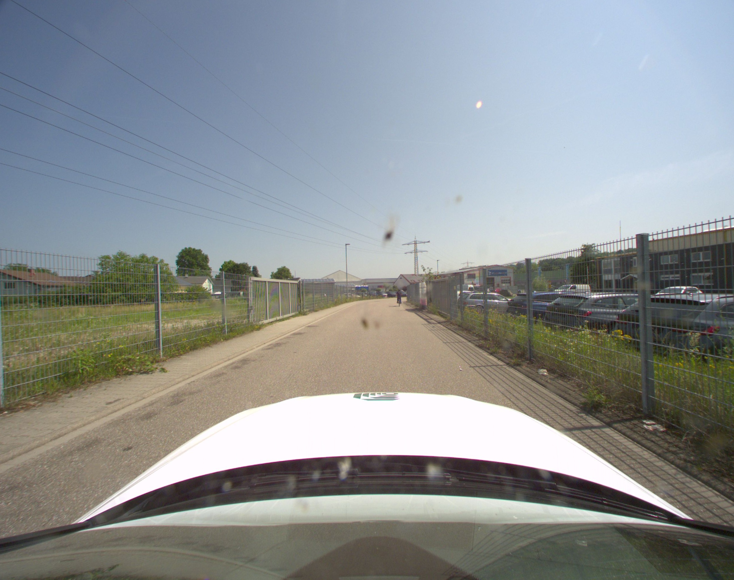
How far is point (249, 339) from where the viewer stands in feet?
27.5

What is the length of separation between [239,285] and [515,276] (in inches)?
336

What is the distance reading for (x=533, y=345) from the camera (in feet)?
18.1

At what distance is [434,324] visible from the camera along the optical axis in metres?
11.8

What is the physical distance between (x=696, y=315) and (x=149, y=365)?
7633 mm

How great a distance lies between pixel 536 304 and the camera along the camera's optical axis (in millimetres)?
5394

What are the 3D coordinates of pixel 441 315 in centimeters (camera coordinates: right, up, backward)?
(381, -149, -1513)

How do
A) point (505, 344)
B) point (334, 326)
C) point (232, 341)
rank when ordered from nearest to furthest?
point (505, 344) → point (232, 341) → point (334, 326)

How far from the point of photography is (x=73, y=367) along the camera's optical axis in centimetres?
445

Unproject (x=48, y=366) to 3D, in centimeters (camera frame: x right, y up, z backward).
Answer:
(-505, -120, -428)

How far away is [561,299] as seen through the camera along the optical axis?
464cm

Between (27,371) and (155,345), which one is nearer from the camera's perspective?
(27,371)

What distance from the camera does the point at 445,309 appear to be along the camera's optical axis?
49.1ft

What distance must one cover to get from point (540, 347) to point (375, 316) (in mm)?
10829

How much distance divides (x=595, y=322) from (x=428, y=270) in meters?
17.4

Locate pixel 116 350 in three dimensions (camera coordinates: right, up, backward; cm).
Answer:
(-508, -121, -545)

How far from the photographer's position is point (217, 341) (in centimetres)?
780

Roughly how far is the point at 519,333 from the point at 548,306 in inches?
52.1

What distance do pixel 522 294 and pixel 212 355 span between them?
279 inches

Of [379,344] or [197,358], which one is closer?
[197,358]

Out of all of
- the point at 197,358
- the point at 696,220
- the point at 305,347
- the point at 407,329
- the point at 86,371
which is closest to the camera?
the point at 696,220

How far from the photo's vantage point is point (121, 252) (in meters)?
34.9
